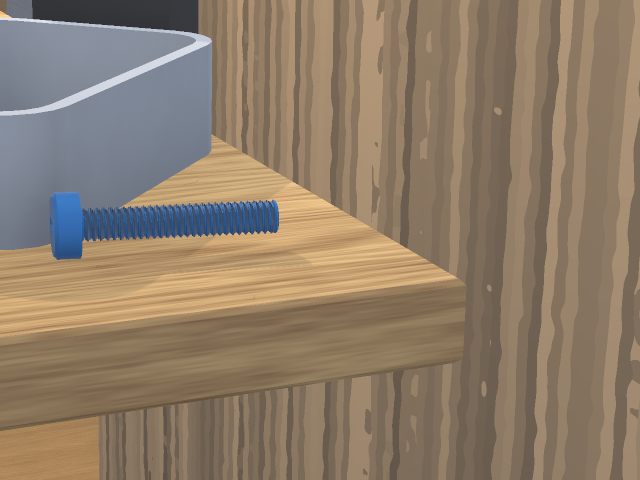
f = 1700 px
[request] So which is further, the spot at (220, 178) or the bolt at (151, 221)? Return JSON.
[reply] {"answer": "spot at (220, 178)"}
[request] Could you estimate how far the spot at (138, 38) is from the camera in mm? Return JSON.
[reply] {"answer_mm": 741}
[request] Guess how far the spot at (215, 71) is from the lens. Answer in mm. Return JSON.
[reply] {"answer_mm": 1244}
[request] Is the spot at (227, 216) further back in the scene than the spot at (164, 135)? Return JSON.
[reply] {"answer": false}
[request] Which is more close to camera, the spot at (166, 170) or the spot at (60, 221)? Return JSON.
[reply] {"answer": "spot at (60, 221)"}
